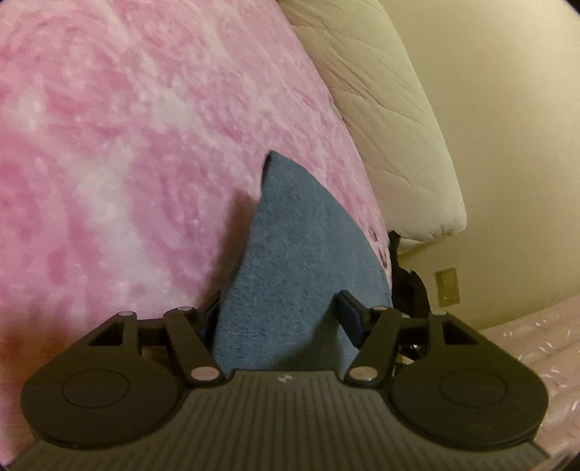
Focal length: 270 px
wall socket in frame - true
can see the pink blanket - true
